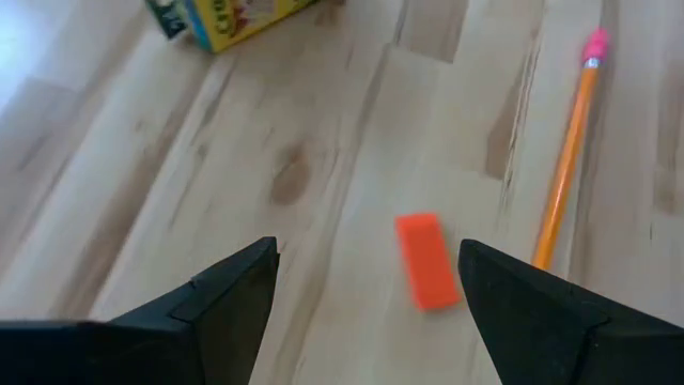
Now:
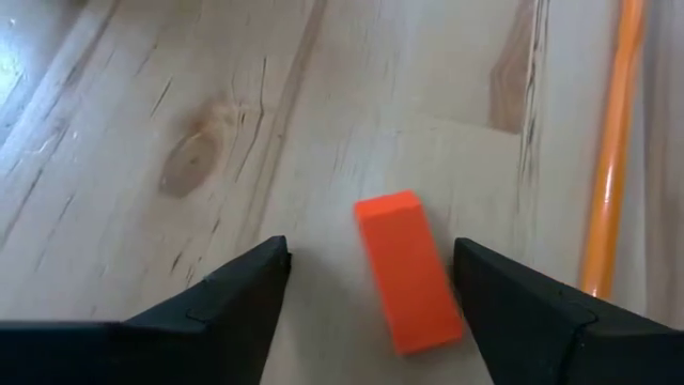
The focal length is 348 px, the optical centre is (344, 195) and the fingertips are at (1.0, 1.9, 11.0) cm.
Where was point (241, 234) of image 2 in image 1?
[323, 234]
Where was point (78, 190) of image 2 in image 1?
[216, 196]
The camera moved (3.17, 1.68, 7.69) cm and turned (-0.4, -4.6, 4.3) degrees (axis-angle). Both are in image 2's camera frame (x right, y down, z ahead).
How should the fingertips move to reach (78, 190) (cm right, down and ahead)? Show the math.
In image 1: (216, 196)
Lens distortion: small
Corrected for the turn = (216, 196) rotated by (0.4, 4.6, -4.3) degrees = (247, 202)
Parallax in x = 247 - 78 = 169 px
Pixels from centre = 247 - 344 = -97 px
Depth = (focal length * move right - pixels from centre * move ahead) / parallax = (348 * 3.17 - (-97) * 7.69) / 169 = (1103.16 - (-745.93)) / 169 = 1849.09 / 169 = 10.9 cm
Right of the camera ~ -8.5 cm
Down from the camera ~ -0.2 cm
Offset = (right, down, depth) - fingertips = (-8.5, -0.2, 10.9) - (1.0, 1.9, 11.0) = (-9.5, -2.1, -0.1) cm
If I closed now, would that point be between the fingertips? no
